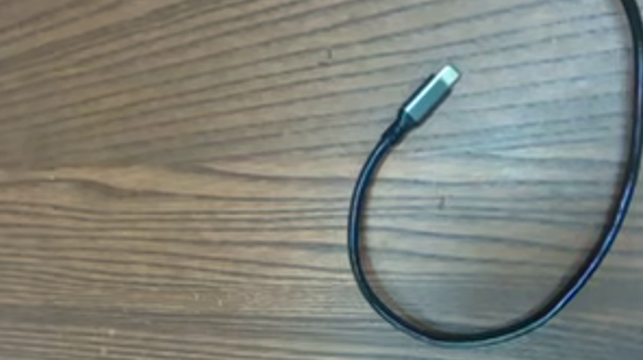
Looking through the camera, pixel x=379, y=129 is about 32.2 centimetres away.
Measured point to point, pixel x=296, y=309 and pixel x=568, y=70 are 16.3 centimetres apart.
The camera sees pixel x=568, y=70 at a depth of 29.5 centimetres.
